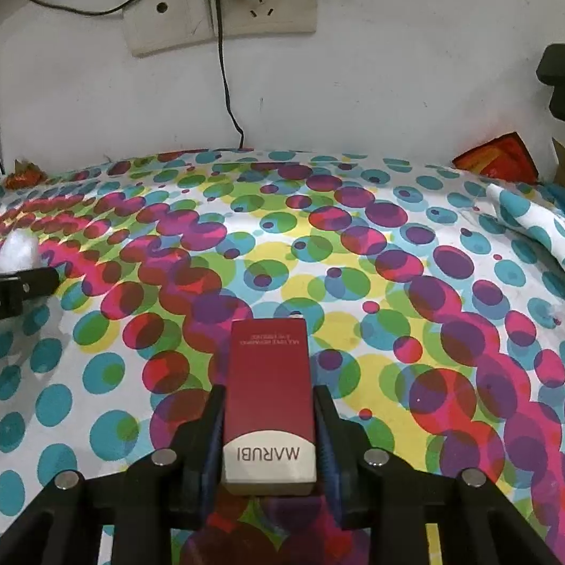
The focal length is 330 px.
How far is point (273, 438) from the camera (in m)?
0.092
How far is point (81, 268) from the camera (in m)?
0.201
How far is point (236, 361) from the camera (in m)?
0.108
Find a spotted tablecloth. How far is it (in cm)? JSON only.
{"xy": [461, 269], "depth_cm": 17.0}
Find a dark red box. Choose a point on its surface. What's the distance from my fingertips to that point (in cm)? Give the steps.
Where the fingertips would meet: at (270, 397), depth ~ 12.9 cm
Dark red box: at (268, 382), depth ~ 10.4 cm
Ahead = object depth - fingertip depth = 10.4 - 12.9 = -2.5 cm
Right of the fingertips ~ -0.1 cm
Down from the fingertips ~ -1.2 cm
Straight-line distance = sqrt(ahead**2 + right**2 + down**2) = sqrt((-2.5)**2 + (-0.1)**2 + (-1.2)**2) = 2.8 cm
